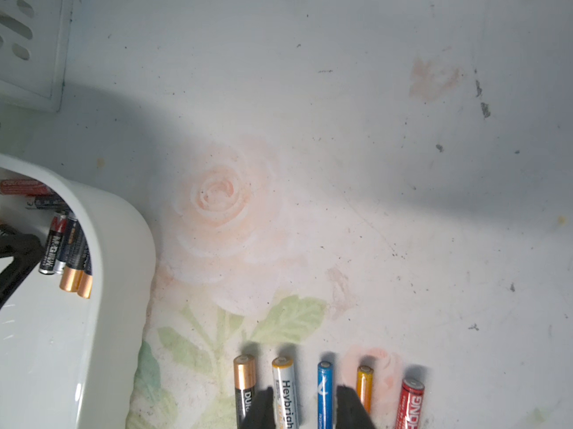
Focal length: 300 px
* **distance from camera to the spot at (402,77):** 186 mm
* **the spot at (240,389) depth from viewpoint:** 189 mm
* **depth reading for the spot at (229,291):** 203 mm
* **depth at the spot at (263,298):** 199 mm
